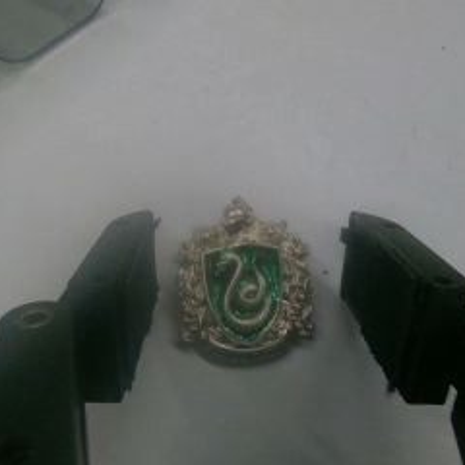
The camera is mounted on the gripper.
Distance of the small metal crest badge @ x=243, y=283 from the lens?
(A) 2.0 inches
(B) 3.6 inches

(B) 3.6 inches

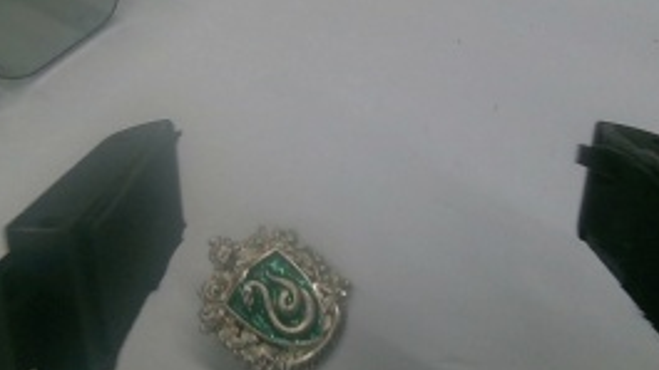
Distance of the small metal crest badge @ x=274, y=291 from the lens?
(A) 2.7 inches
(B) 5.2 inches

(B) 5.2 inches

